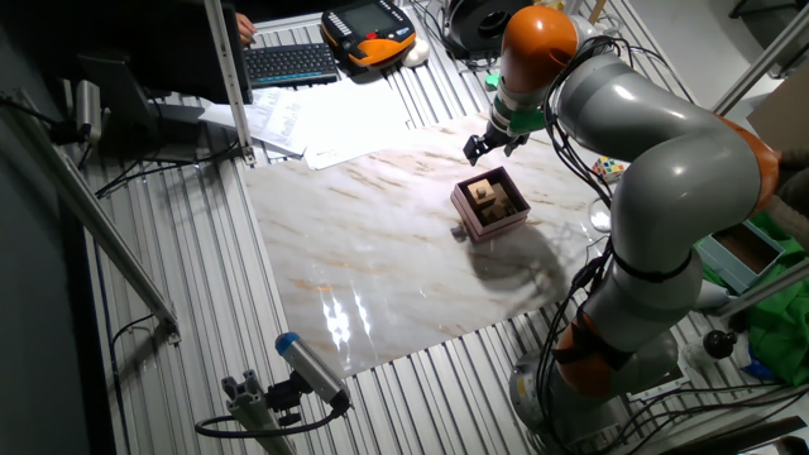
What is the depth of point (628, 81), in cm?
83.0
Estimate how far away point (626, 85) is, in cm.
82.7
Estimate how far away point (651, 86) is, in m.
0.825
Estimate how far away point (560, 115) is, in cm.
90.8
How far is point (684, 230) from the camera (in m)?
0.717
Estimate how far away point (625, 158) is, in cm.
86.1
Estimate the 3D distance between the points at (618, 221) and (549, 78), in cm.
34.5
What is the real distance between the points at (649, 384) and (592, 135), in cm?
44.4
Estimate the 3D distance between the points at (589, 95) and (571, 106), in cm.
3.4
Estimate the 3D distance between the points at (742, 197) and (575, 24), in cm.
44.0
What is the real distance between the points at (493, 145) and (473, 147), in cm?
4.6
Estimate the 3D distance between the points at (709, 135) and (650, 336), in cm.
32.3
